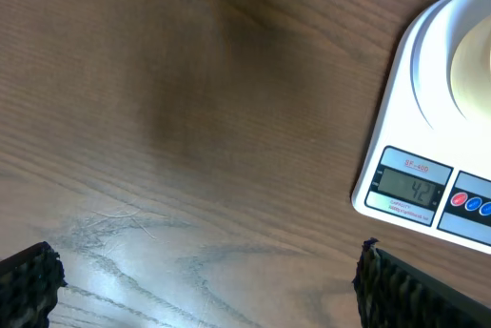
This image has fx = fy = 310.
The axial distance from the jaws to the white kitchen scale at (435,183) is 16 centimetres.
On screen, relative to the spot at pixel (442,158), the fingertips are lower.
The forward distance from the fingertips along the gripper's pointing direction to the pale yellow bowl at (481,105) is 15 centimetres.
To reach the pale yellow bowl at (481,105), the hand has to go right.
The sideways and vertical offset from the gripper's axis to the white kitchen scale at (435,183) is 20 centimetres to the right and 7 centimetres down.
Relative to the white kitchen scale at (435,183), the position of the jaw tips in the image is lower.
